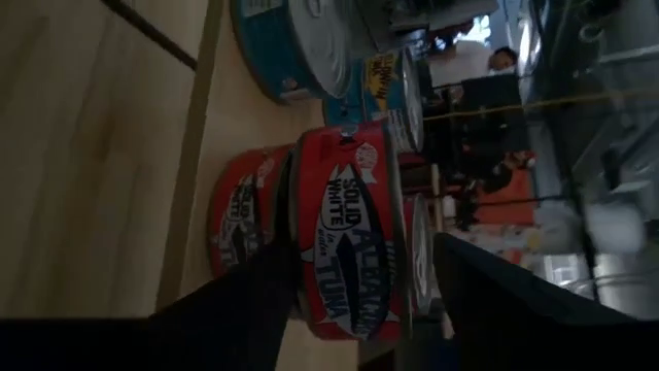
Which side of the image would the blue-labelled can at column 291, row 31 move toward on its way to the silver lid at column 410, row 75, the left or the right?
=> right
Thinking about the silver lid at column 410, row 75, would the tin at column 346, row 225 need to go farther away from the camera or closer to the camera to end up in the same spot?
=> farther
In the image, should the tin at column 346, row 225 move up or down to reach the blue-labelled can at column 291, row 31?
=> up
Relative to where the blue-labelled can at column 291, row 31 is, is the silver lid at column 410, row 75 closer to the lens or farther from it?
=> farther
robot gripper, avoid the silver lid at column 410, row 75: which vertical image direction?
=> down
